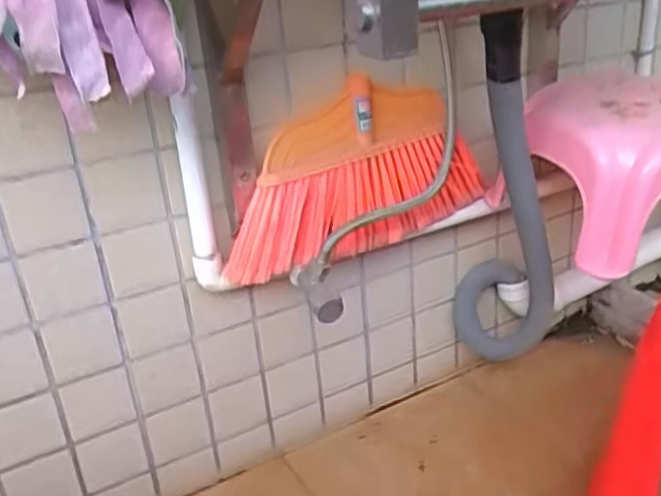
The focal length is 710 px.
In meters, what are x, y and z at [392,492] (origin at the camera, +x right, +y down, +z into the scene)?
(0.078, 0.306, 0.887)

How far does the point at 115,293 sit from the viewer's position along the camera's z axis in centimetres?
79.4

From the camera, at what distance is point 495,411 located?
39.97 inches

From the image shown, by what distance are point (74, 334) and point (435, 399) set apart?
53.1 cm

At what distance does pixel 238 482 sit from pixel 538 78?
2.219 feet

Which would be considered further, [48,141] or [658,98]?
[658,98]

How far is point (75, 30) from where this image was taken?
523 millimetres

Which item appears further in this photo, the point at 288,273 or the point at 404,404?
the point at 404,404

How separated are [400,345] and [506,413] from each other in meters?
0.181

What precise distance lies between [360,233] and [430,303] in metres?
0.242

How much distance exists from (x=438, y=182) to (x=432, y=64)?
0.143m

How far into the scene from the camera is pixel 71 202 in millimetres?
740

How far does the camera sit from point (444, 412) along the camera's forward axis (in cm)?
102.7

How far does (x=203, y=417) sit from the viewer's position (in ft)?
2.952

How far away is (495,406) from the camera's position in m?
1.028

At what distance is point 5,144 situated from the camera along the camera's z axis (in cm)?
68.7

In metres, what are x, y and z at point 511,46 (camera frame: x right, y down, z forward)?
(0.187, -0.208, 0.725)

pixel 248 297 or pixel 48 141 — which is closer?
pixel 48 141

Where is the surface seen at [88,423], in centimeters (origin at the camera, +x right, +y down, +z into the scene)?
(-27.6, 20.0, 83.1)

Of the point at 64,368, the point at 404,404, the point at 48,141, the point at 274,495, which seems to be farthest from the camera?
the point at 404,404

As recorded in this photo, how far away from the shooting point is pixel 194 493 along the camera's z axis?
92.3 cm

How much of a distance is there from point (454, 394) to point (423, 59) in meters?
0.500

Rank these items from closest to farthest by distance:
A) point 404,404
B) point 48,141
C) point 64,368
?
1. point 48,141
2. point 64,368
3. point 404,404
